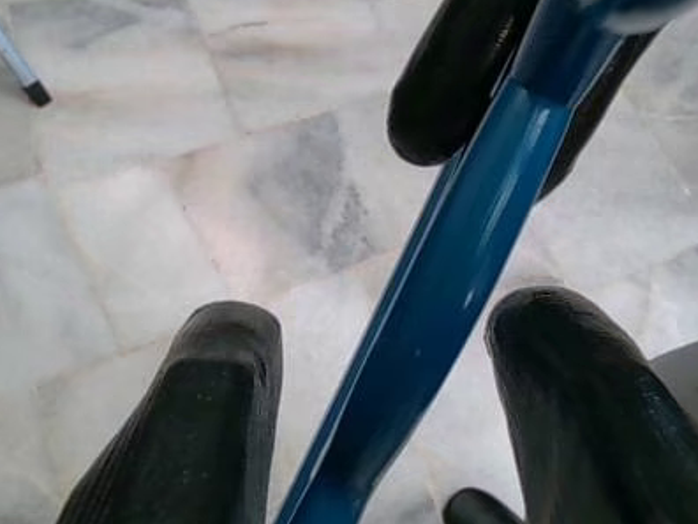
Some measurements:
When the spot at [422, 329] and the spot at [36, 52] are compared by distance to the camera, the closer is the spot at [422, 329].
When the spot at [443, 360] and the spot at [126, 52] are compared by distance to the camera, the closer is the spot at [443, 360].
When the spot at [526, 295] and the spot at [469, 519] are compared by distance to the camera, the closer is the spot at [526, 295].
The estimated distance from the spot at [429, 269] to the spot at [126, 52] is 1081 millimeters.
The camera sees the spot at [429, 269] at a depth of 95 millimeters.
